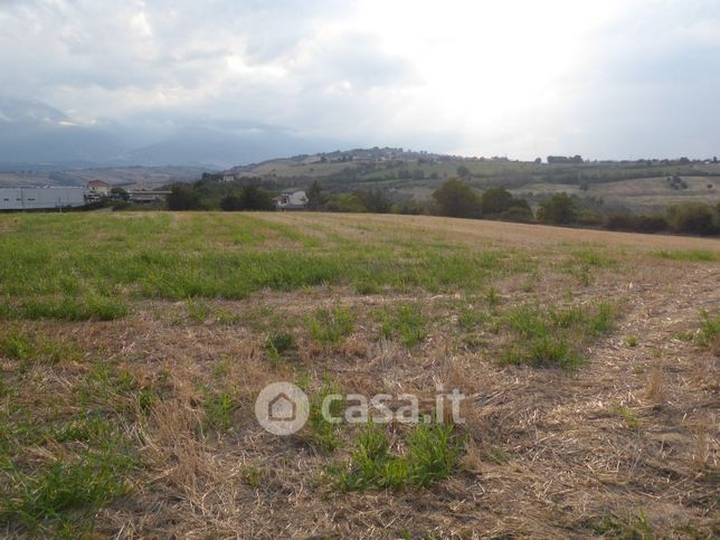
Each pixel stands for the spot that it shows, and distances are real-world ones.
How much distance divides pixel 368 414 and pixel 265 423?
840 millimetres

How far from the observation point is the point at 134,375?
436cm

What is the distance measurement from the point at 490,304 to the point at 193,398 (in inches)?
197

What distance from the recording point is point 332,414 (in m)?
3.83

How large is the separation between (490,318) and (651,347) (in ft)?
6.35

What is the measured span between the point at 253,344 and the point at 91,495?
2.62 m

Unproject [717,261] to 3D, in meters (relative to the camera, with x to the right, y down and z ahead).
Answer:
(12.23, -0.31, 15.82)

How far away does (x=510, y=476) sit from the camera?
309 cm

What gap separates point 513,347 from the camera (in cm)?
529

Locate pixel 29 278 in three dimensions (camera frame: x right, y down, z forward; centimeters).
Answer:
(-594, 16, 830)

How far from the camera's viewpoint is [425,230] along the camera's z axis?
93.9 ft

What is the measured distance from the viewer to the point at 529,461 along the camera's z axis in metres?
3.29

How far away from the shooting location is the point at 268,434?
3564mm

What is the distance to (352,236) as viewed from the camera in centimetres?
2175

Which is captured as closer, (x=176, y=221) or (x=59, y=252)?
(x=59, y=252)

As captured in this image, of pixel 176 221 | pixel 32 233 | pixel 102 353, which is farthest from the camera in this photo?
pixel 176 221

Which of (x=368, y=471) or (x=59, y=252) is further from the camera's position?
(x=59, y=252)

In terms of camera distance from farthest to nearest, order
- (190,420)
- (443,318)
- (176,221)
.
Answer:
1. (176,221)
2. (443,318)
3. (190,420)

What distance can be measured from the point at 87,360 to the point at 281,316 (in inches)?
96.3

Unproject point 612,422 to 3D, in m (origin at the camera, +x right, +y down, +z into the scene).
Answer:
(2.04, 1.23, 3.73)

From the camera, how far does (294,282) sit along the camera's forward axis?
867cm

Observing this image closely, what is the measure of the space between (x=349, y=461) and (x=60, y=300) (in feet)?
18.8

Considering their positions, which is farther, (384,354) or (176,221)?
(176,221)
